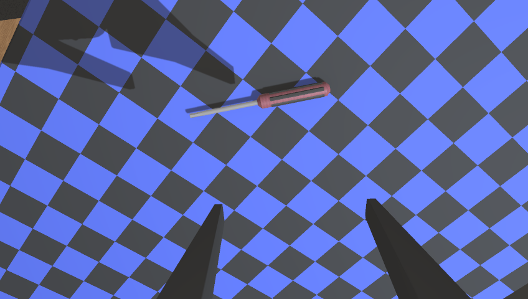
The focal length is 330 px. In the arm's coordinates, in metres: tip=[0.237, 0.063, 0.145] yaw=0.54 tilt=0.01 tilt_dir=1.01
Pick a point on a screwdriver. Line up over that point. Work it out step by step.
Screwdriver: at (278, 98)
Going straight down, the gripper lands at: (281, 122)
Offset right in the image ≈ -0.003 m
Offset up in the image ≈ 0.025 m
Image right, in the arm's axes = (cos(yaw), sin(yaw)) = (cos(0.54), sin(0.54)) = (0.858, 0.514)
Image up, in the arm's axes = (-sin(yaw), cos(yaw)) = (-0.514, 0.858)
Move = offset right × image right + offset up × image up = -0.003 × (0.858, 0.514) + 0.025 × (-0.514, 0.858) = (-0.015, 0.020) m
Goal = tip + move = (0.237, 0.063) + (-0.015, 0.020) = (0.222, 0.083) m
Length of the move = √((-0.015)² + 0.020²) = 0.025 m
Lined up to begin with (within 0.02 m)? 0.025 ≥ 0.02, so no
